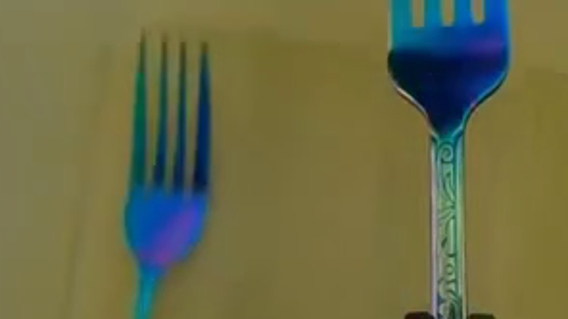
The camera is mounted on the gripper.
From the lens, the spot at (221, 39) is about 23 centimetres away.
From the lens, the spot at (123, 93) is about 23 centimetres away.
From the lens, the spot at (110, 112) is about 23 centimetres away.
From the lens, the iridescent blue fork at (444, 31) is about 11 centimetres away.
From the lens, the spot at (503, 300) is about 21 centimetres away.
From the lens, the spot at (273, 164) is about 22 centimetres away.
